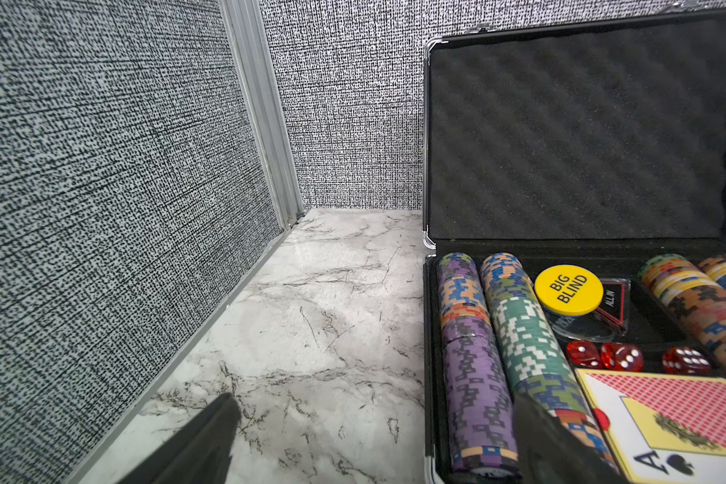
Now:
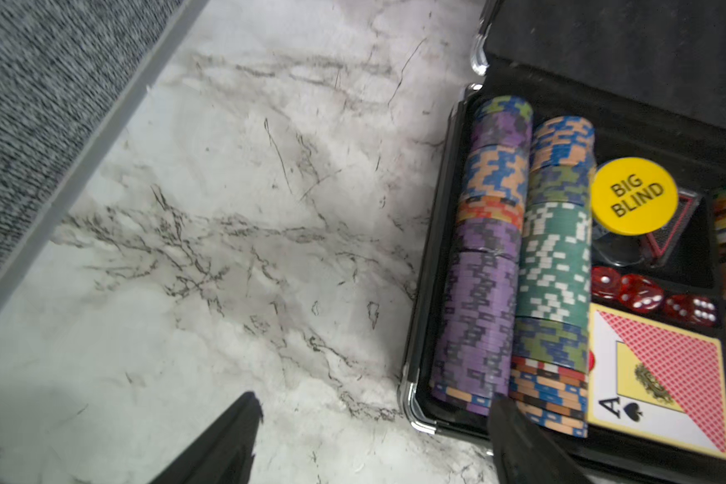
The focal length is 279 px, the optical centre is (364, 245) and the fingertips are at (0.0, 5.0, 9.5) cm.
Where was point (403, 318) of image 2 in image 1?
[420, 428]
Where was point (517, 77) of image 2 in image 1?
[456, 245]
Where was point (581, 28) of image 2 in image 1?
[481, 214]
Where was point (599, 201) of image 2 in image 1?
[546, 297]
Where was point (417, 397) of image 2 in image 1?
[440, 477]
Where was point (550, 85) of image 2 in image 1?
[479, 243]
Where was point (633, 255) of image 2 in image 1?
[604, 331]
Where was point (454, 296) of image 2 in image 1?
[450, 377]
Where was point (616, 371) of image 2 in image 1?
[636, 424]
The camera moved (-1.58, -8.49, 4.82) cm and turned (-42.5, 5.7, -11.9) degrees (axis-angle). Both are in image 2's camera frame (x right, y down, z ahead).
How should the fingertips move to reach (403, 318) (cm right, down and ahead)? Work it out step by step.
Same point in image 1: (420, 428)
Lens distortion: small
Without the rotation = (420, 428) rotated by (42.5, -5.7, 11.9) degrees = (372, 204)
Disparity in y = 204 - 318 = -114 px
Pixels from centre = 204 - 245 = -41 px
Depth = (focal length · move down - pixels from centre · move ahead) / disparity = (279 · (-8.49) - (-41) · 4.82) / (-114) = (-2368.71 - (-197.62)) / (-114) = -2171.09 / (-114) = 19.0 cm
Right of the camera ≈ 2.6 cm
Down from the camera ≈ 4.7 cm
From the fingertips = (right, down, depth) - fingertips = (2.6, 4.7, 19.0) - (0.0, 5.0, 9.5) = (2.6, -0.3, 9.5) cm
Between the fingers? no
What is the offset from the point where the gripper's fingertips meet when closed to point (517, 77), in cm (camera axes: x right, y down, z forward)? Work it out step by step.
Same point in image 1: (456, 245)
Lens distortion: small, but non-square pixels can throw off triangulation
Depth ≈ 19.9 cm
Right of the camera ≈ 10.9 cm
Down from the camera ≈ -11.3 cm
From the fingertips = (right, down, depth) - fingertips = (10.9, -11.3, 19.9) - (0.0, 5.0, 9.5) = (10.9, -16.3, 10.4) cm
Between the fingers? no
